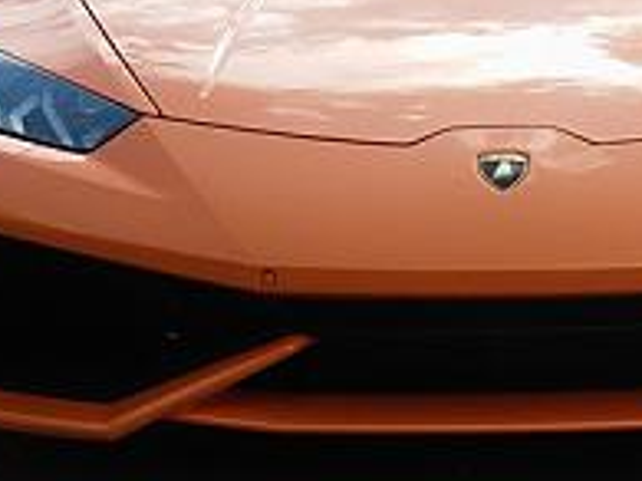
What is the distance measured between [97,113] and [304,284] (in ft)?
1.67

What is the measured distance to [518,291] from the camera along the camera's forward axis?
107 inches

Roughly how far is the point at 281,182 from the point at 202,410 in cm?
36

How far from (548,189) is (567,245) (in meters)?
0.11

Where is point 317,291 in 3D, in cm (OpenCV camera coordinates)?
(0, 7, 276)

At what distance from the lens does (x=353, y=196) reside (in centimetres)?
282

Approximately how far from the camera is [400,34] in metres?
3.22

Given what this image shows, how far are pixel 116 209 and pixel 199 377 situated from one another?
0.28 m

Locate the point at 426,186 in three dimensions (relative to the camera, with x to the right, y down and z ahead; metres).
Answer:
(0.16, -0.08, 2.82)

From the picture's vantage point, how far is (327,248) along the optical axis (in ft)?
9.07

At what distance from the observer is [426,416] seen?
9.14 feet

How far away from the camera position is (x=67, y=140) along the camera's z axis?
9.88 feet

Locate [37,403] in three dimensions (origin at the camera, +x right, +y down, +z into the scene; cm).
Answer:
(-44, 25, 298)

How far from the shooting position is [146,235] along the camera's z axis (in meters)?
2.85

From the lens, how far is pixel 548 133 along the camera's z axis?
290 centimetres

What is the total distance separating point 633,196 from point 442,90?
390 millimetres

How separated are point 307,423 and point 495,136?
0.53m

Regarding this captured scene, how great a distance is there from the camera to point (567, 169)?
2837mm
